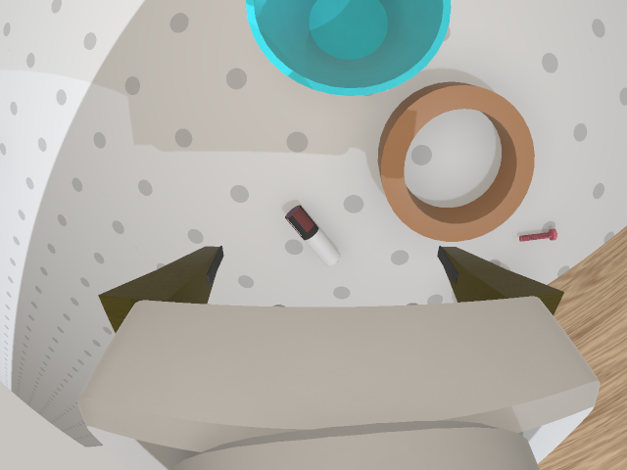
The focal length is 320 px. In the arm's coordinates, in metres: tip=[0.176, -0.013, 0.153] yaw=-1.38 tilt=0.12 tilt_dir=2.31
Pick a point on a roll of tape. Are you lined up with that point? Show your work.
Roll of tape: at (497, 194)
Where the gripper would land: (339, 180)
Gap right in the picture: about 0.111 m
Gap up in the picture: about 0.003 m
Picture right, in the arm's axes = (cos(yaw), sin(yaw)) = (cos(-1.38), sin(-1.38)) = (0.190, -0.982)
Picture up, in the arm's axes = (-sin(yaw), cos(yaw)) = (0.982, 0.190)
Move = gap right * picture right + gap up * picture up = 0.111 * (0.190, -0.982) + 0.003 * (0.982, 0.190) = (0.024, -0.108) m
Goal = tip + move = (0.176, -0.013) + (0.024, -0.108) = (0.200, -0.121) m
Length of the move = sqrt(0.024^2 + (-0.108)^2) = 0.111 m
Lined up (within 0.02 m)? 0.111 >= 0.02, so no
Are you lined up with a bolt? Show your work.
Bolt: at (549, 235)
Where the gripper would land: (339, 180)
Gap right in the picture: about 0.176 m
Gap up in the picture: about -0.030 m
Picture right, in the arm's axes = (cos(yaw), sin(yaw)) = (cos(-1.38), sin(-1.38)) = (0.190, -0.982)
Picture up, in the arm's axes = (-sin(yaw), cos(yaw)) = (0.982, 0.190)
Move = gap right * picture right + gap up * picture up = 0.176 * (0.190, -0.982) + (-0.030) * (0.982, 0.190) = (0.004, -0.179) m
Goal = tip + move = (0.176, -0.013) + (0.004, -0.179) = (0.180, -0.192) m
Length of the move = sqrt(0.004^2 + (-0.179)^2) = 0.179 m
Lined up (within 0.02 m)? 0.179 >= 0.02, so no
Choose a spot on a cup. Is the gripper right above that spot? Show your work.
Cup: at (349, 40)
Where the gripper would land: (339, 180)
Gap right in the picture: about 0.004 m
Gap up in the picture: about 0.093 m
Picture right, in the arm's axes = (cos(yaw), sin(yaw)) = (cos(-1.38), sin(-1.38)) = (0.190, -0.982)
Picture up, in the arm's axes = (-sin(yaw), cos(yaw)) = (0.982, 0.190)
Move = gap right * picture right + gap up * picture up = 0.004 * (0.190, -0.982) + 0.093 * (0.982, 0.190) = (0.092, 0.014) m
Goal = tip + move = (0.176, -0.013) + (0.092, 0.014) = (0.268, 0.001) m
Length of the move = sqrt(0.092^2 + 0.014^2) = 0.093 m
Lined up (within 0.02 m)? 0.093 >= 0.02, so no
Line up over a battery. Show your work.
Battery: at (313, 235)
Where the gripper would land: (339, 180)
Gap right in the picture: about -0.016 m
Gap up in the picture: about -0.038 m
Picture right, in the arm's axes = (cos(yaw), sin(yaw)) = (cos(-1.38), sin(-1.38)) = (0.190, -0.982)
Picture up, in the arm's axes = (-sin(yaw), cos(yaw)) = (0.982, 0.190)
Move = gap right * picture right + gap up * picture up = -0.016 * (0.190, -0.982) + (-0.038) * (0.982, 0.190) = (-0.040, 0.008) m
Goal = tip + move = (0.176, -0.013) + (-0.040, 0.008) = (0.136, -0.005) m
Length of the move = sqrt((-0.040)^2 + 0.008^2) = 0.041 m
Already lined up (within 0.02 m)? 0.041 >= 0.02, so no
